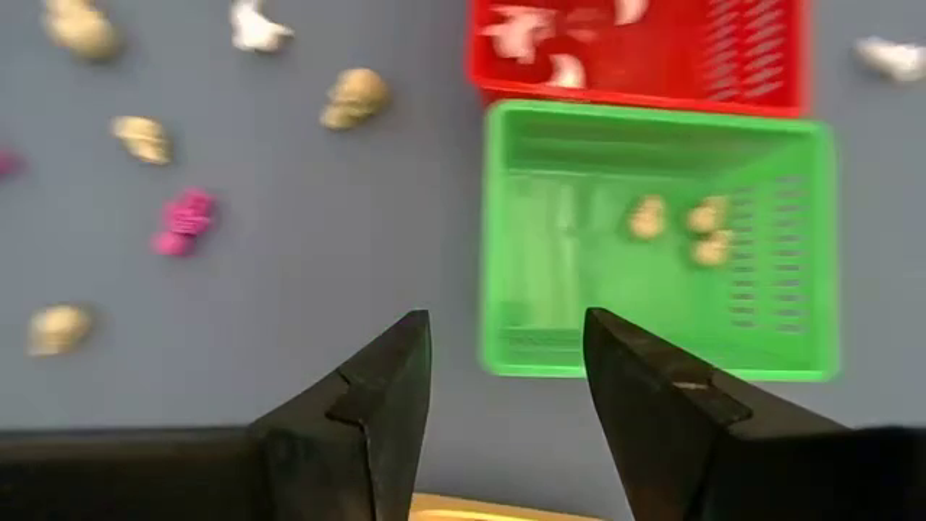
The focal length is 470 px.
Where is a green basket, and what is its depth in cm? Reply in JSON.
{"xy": [580, 158], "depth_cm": 24.1}
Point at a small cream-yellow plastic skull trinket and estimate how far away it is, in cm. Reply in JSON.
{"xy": [62, 320], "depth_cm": 21.7}
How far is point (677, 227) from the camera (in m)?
0.255
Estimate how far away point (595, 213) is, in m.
0.252
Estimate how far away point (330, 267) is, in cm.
24.0
